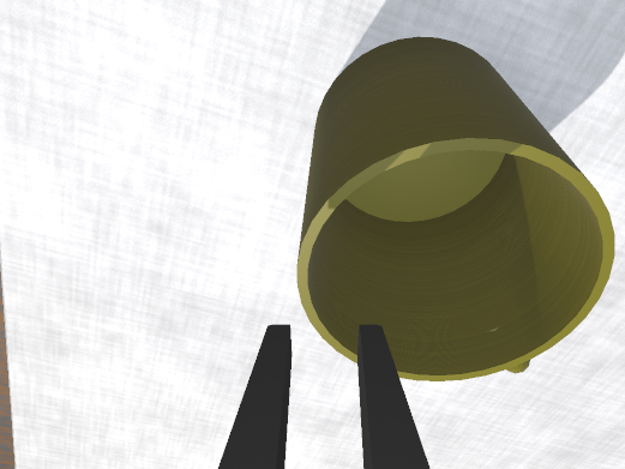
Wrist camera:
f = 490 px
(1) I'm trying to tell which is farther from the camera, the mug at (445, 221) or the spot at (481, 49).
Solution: The mug at (445, 221) is farther.
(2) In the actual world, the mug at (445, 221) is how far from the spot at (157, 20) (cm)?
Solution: I get 14.7 cm.
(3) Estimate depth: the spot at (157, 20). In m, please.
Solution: Somewhere near 0.191 m.
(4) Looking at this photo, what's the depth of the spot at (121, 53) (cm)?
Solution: Approximately 19.9 cm.
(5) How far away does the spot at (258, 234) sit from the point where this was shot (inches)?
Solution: 9.7 in.
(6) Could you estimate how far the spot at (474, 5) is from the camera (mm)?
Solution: Around 180 mm.
